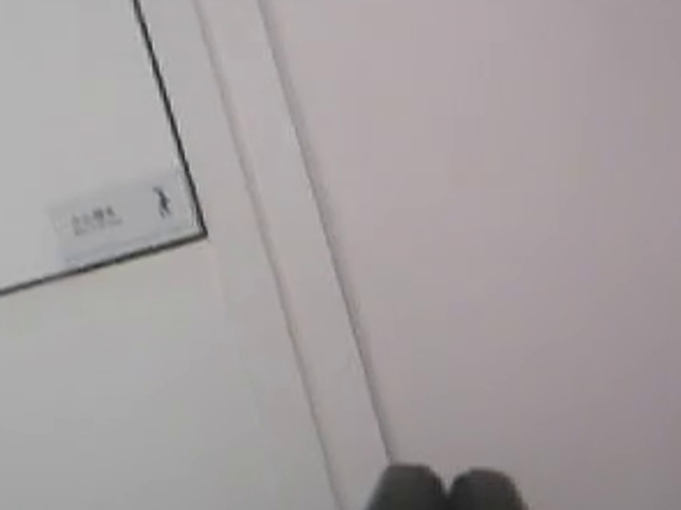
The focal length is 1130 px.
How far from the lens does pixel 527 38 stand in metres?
1.15

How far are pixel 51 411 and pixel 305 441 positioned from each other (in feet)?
0.94

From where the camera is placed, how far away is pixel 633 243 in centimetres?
113.6

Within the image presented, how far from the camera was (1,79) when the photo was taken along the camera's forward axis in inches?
49.66

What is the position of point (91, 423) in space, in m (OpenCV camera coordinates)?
(-0.271, 0.185, 1.284)

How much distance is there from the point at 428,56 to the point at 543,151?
0.15m

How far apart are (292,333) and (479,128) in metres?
0.30

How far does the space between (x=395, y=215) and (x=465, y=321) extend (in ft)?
0.44

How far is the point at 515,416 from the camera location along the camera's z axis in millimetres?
1177

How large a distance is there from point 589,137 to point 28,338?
64.8cm

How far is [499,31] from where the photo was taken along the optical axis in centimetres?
115.2

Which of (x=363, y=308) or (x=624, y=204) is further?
(x=363, y=308)

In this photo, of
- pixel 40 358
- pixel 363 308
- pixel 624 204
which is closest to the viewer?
pixel 624 204

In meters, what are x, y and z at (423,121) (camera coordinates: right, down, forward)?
(0.086, -0.139, 1.177)

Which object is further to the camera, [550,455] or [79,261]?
[79,261]

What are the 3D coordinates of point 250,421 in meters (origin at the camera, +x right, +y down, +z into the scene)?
(-0.096, 0.180, 1.247)

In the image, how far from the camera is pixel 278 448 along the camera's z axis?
1242 millimetres

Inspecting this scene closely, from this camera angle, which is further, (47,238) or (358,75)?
(47,238)

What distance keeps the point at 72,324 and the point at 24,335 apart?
0.185 feet

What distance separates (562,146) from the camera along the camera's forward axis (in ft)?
3.77

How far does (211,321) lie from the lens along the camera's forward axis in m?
1.25

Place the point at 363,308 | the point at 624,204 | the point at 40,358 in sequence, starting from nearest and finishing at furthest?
the point at 624,204 < the point at 363,308 < the point at 40,358

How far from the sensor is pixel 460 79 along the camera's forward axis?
1165mm
